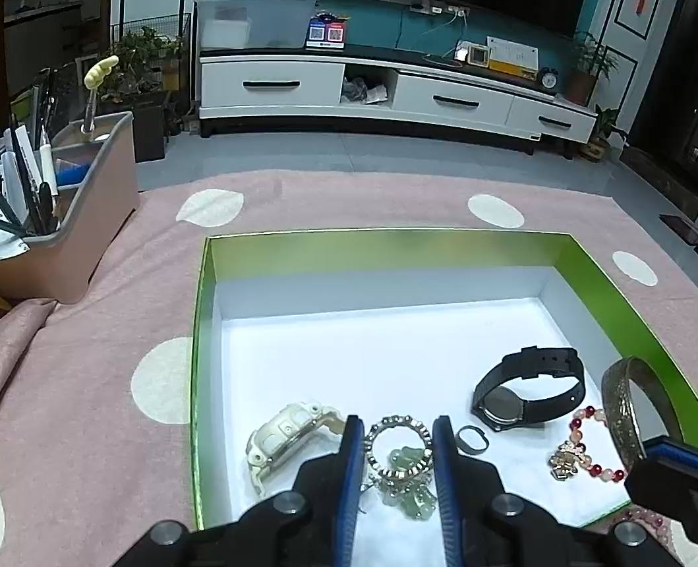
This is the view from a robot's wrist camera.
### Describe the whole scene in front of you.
My gripper is over an open box with a white inside, holding watches, bracelets and a small dark ring. The box sits on a cloth with large pale spots, and a container of pens stands to the left. Behind it is a room with a long, low cabinet and several potted plants.

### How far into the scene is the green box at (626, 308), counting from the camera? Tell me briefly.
The green box at (626, 308) sits 9.3 inches from the camera.

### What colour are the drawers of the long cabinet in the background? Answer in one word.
White

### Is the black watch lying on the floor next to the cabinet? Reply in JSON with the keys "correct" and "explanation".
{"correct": false, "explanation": "The black watch is inside the open box, not on the floor."}

